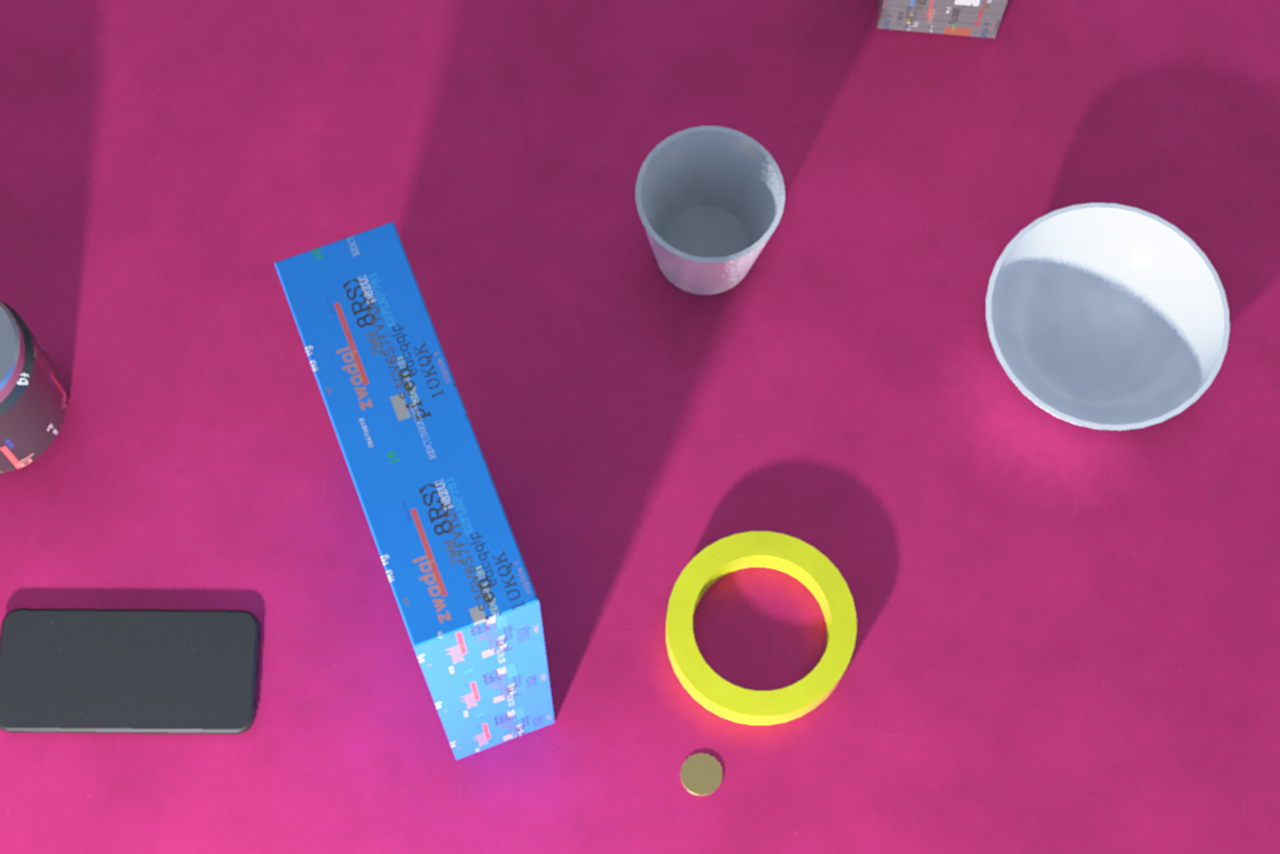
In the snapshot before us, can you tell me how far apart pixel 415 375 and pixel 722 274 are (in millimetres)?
308

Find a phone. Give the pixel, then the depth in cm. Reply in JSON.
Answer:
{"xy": [128, 671], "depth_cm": 122.3}

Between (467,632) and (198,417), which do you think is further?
(198,417)

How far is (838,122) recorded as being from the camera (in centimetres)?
134.2

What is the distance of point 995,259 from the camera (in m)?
1.31

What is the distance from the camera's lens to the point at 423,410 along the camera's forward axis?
989 mm

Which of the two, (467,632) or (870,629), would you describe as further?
(870,629)

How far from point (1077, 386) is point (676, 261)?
24.5cm

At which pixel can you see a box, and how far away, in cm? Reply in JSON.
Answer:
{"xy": [423, 487], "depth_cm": 97.8}

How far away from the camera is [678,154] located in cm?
126.6

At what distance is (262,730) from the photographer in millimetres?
1222

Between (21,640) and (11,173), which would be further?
(11,173)

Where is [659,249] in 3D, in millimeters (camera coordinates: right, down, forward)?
(11, -99, 1245)

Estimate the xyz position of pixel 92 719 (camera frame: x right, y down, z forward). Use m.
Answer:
(-0.297, 0.159, 1.214)

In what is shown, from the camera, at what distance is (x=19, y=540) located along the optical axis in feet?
4.11

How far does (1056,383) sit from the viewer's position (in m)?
1.29

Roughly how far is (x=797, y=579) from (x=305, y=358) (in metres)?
0.31

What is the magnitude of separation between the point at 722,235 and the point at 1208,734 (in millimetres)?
395

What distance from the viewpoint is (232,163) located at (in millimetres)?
1329
